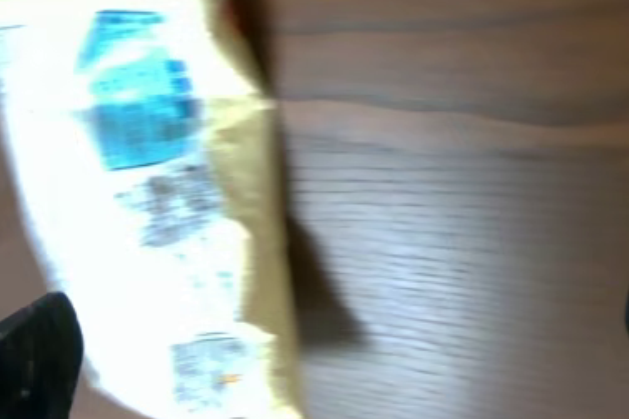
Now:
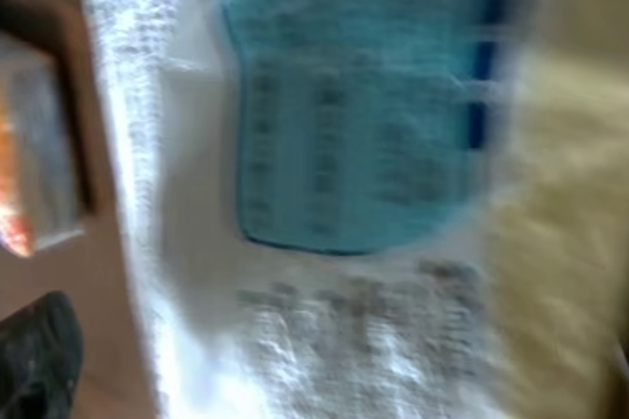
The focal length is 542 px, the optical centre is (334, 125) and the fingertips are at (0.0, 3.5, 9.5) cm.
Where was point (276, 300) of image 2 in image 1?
[127, 194]
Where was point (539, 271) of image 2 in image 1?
[230, 162]
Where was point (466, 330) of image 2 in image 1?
[207, 190]
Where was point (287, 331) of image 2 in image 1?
[134, 207]
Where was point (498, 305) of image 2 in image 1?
[217, 177]
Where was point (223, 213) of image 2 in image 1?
[98, 165]
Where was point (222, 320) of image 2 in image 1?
[104, 209]
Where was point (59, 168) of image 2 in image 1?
out of view
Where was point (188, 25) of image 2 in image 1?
[69, 95]
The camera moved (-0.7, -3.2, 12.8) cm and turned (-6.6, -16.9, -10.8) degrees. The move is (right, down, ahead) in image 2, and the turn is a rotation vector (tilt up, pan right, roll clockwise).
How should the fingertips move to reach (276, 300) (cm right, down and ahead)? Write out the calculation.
Match in image 1: (127, 194)
Lens distortion: small
Without the rotation = (127, 194) rotated by (6.6, 16.9, 10.8) degrees = (293, 106)
Parallax in y = 106 - 300 = -194 px
Pixels from centre = 106 - 125 = -19 px
Depth = (focal length * move down - pixels from centre * move ahead) / parallax = (542 * (-3.2) - (-19) * 12.8) / (-194) = (-1734.4 - (-243.2)) / (-194) = -1491.2 / (-194) = 7.7 cm
Right of the camera = (x - centre x) * depth / focal length = (276 - 334) * 7.7 / 542 = -0.8 cm
Down from the camera = (y - centre y) * depth / focal length = (300 - 125) * 7.7 / 542 = 2.5 cm
Offset = (right, down, depth) - fingertips = (-0.8, 2.5, 7.7) - (0.0, 3.5, 9.5) = (-0.8, -1.0, -1.8) cm
If I closed now, would that point be between the fingertips? maybe
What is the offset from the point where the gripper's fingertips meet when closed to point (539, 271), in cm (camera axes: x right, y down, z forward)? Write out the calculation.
Match in image 1: (230, 162)
Lens distortion: small
Without the rotation = (230, 162) rotated by (6.6, 16.9, 10.8) degrees = (391, 94)
Parallax in y = 94 - 271 = -177 px
Pixels from centre = 94 - 125 = -31 px
Depth = (focal length * move down - pixels from centre * move ahead) / parallax = (542 * (-3.2) - (-31) * 12.8) / (-177) = (-1734.4 - (-396.8)) / (-177) = -1337.6 / (-177) = 7.6 cm
Right of the camera = (x - centre x) * depth / focal length = (539 - 334) * 7.6 / 542 = 2.9 cm
Down from the camera = (y - centre y) * depth / focal length = (271 - 125) * 7.6 / 542 = 2.0 cm
Offset = (right, down, depth) - fingertips = (2.9, 2.0, 7.6) - (0.0, 3.5, 9.5) = (2.9, -1.5, -1.9) cm
If I closed now, would that point be between the fingertips? no
